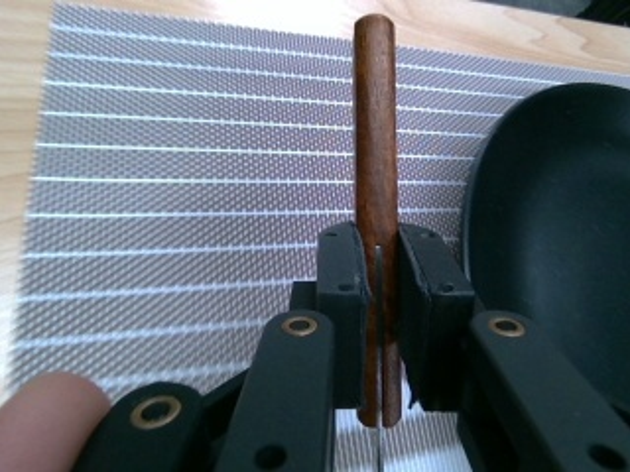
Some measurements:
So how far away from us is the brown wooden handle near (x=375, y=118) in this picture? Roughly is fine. 0.10 m
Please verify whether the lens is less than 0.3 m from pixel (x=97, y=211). Yes
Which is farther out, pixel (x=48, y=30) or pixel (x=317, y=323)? Pixel (x=48, y=30)
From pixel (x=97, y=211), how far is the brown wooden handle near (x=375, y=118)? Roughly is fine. 0.09 m
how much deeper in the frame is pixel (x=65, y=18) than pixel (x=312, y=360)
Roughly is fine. 0.10 m
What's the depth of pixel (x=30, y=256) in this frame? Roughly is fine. 0.13 m
